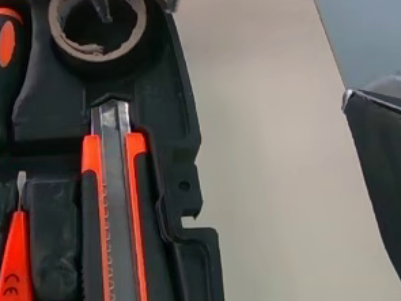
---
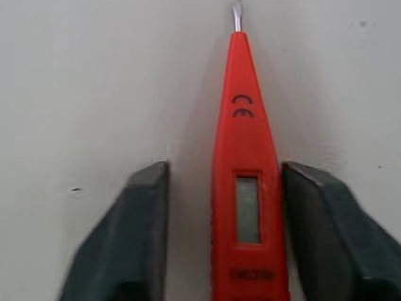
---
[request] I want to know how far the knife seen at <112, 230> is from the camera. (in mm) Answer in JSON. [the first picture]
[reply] {"result_mm": 214}
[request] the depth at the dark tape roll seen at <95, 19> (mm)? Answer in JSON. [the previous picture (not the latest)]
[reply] {"result_mm": 274}
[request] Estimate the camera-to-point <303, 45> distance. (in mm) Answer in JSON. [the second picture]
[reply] {"result_mm": 120}
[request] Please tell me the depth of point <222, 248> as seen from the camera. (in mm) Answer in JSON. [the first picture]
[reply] {"result_mm": 241}
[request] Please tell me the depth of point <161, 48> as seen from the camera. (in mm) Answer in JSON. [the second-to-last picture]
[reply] {"result_mm": 266}
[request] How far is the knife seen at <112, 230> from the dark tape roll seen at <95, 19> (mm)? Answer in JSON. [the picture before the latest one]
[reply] {"result_mm": 119}
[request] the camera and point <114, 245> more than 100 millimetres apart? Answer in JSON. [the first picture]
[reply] {"result": true}
